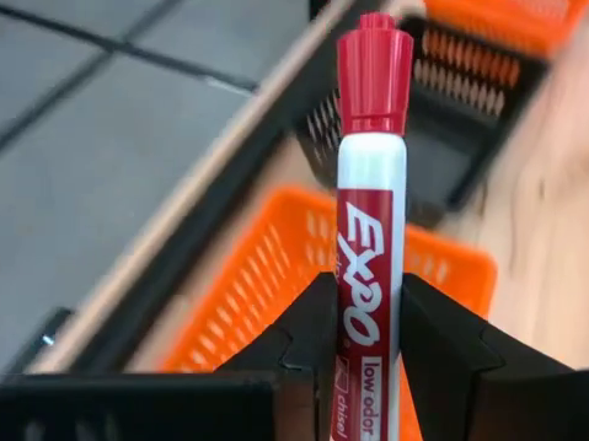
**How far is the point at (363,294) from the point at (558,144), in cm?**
roughly 26.9 cm

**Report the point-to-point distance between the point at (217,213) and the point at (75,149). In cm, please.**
roughly 150.9 cm

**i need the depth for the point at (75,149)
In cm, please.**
roughly 153.3 cm

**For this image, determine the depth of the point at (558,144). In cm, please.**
roughly 27.7 cm

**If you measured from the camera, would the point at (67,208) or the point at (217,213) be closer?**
the point at (217,213)

